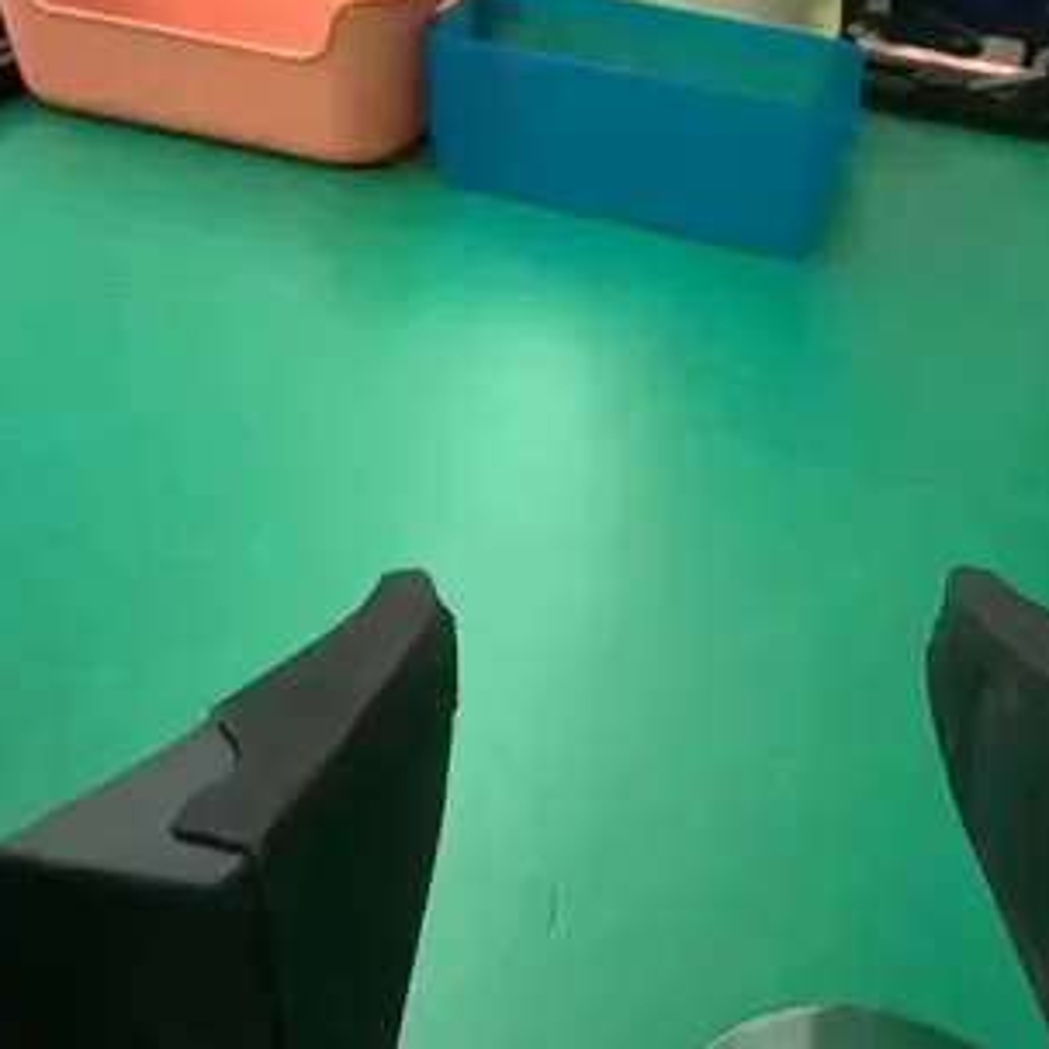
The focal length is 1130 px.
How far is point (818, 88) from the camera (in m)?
0.569
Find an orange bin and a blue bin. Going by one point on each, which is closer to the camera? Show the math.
Orange bin: at (285, 8), depth ≈ 60.2 cm
Blue bin: at (656, 115), depth ≈ 47.9 cm
Compare the depths: 47.9 < 60.2
Closer to the camera: blue bin
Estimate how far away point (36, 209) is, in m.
0.447
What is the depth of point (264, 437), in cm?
34.0
